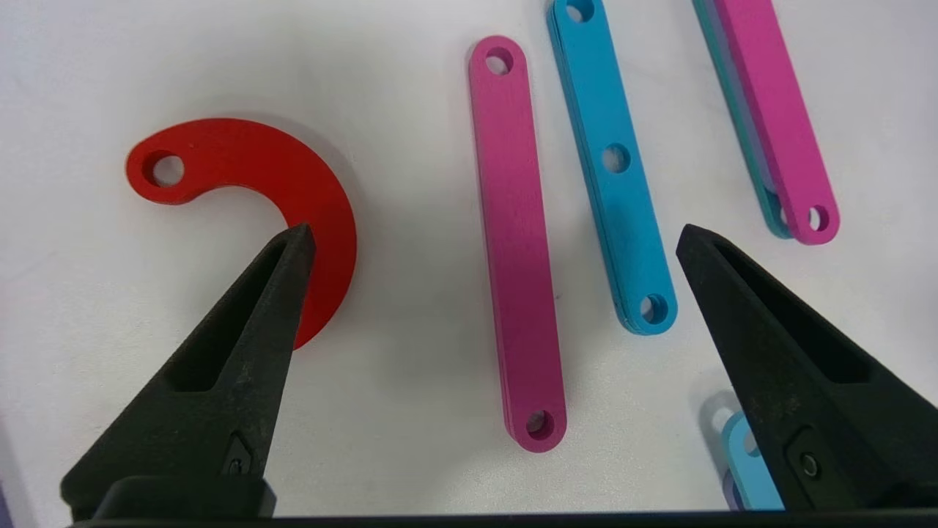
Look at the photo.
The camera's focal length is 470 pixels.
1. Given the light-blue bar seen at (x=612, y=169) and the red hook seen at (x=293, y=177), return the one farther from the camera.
The light-blue bar
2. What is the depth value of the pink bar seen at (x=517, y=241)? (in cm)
14.9 cm
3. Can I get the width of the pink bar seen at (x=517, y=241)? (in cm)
2.0 cm
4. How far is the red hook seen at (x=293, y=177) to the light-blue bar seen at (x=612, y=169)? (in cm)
10.5 cm
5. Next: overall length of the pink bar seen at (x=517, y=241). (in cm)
13.3 cm
